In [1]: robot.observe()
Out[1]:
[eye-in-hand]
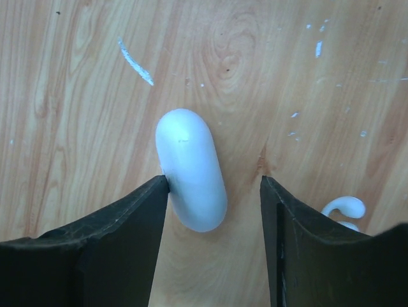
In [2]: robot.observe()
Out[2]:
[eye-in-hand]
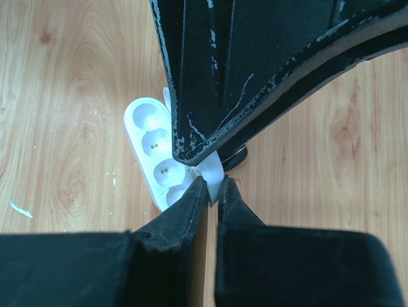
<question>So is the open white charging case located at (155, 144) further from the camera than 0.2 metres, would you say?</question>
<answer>No</answer>
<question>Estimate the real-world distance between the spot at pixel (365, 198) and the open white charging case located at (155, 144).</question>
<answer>~0.395 metres</answer>
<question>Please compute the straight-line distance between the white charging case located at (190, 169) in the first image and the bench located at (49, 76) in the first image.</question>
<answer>~0.113 metres</answer>
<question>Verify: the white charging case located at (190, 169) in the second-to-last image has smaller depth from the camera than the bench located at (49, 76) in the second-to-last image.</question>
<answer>Yes</answer>
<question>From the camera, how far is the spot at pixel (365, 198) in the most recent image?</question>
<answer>~0.415 metres</answer>
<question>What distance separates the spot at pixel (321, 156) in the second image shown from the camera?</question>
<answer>~0.408 metres</answer>
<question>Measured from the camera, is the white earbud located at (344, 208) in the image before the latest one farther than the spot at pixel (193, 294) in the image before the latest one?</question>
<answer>No</answer>
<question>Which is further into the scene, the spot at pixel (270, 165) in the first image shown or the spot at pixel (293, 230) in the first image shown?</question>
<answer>The spot at pixel (270, 165) in the first image shown</answer>
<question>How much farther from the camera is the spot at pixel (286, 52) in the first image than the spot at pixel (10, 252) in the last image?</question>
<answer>0.116 metres</answer>
